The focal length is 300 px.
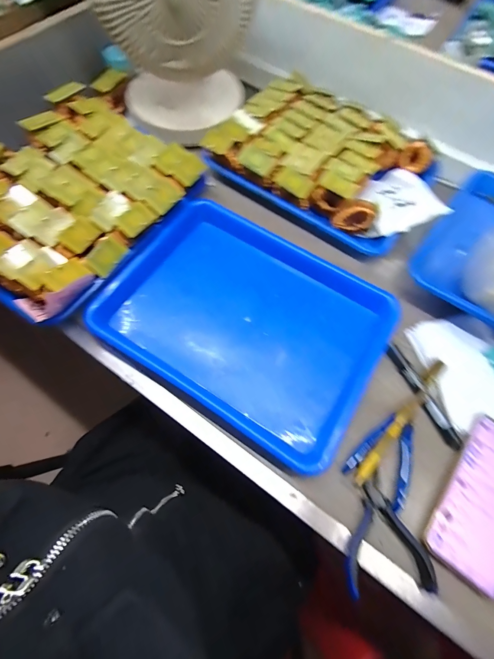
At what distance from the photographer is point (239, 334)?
1.326 feet

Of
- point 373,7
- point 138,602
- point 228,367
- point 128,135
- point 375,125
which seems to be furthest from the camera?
point 373,7

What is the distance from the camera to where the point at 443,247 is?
0.42 m

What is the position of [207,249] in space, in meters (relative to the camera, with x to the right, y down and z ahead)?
(-0.058, -0.118, 0.440)

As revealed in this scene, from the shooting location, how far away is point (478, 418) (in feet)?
1.14

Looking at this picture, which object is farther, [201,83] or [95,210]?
[201,83]

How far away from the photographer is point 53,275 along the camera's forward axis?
0.35m

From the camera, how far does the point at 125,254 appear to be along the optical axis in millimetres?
394

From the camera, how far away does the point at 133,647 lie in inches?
5.83

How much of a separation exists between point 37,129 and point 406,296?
57.5 centimetres

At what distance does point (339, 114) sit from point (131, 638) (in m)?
0.65

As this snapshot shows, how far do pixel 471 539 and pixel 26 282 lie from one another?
21.68 inches

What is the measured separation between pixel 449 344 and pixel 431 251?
129mm

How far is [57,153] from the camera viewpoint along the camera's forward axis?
41.1 centimetres

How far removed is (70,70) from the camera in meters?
0.53

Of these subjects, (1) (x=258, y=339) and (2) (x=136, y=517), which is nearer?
(2) (x=136, y=517)

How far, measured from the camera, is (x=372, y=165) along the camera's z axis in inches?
17.67

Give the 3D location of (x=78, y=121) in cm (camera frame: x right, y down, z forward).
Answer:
(-24.0, -29.7, 42.7)

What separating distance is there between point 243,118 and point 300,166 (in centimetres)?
12.7

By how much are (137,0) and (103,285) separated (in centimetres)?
34.6

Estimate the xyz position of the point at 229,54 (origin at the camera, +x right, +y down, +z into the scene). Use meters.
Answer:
(-0.027, -0.416, 0.453)

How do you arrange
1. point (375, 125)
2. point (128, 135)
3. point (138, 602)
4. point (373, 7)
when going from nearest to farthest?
point (138, 602), point (128, 135), point (375, 125), point (373, 7)

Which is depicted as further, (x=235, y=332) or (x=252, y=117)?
(x=252, y=117)
